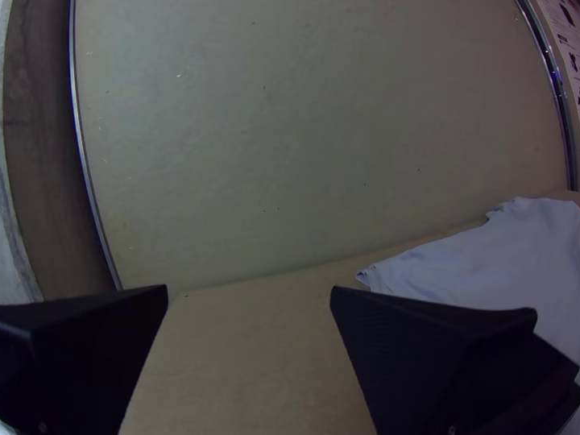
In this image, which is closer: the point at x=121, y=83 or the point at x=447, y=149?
The point at x=121, y=83.
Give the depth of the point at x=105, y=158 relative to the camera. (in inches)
About 19.8 inches.
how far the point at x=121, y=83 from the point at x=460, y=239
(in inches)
About 30.4 inches.
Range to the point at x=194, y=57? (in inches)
About 19.0 inches.
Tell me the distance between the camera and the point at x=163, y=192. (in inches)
About 21.1 inches.
